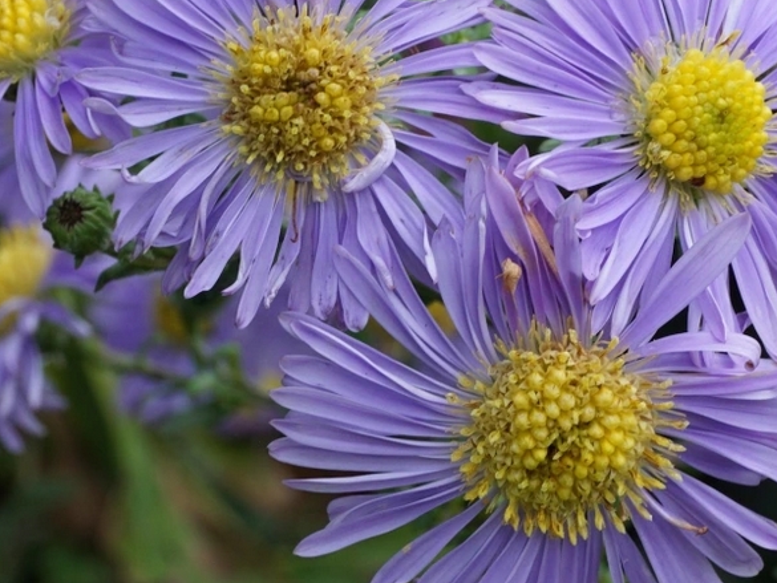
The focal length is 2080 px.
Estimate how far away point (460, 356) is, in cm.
14.3
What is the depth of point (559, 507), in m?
0.140
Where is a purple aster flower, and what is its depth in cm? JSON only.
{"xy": [546, 436], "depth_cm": 13.9}
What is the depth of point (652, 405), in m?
0.138
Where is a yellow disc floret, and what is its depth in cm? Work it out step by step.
Position in the image: (566, 437)
Edges: (457, 448), (683, 424)
Size in pixels = sqrt((683 - 457)^2 + (448 - 424)^2) = 227 px
Real size: about 1.5 cm
Distance from the camera = focal length * real size / size in pixels = 2080 * 1.5 / 227 = 13.7 cm
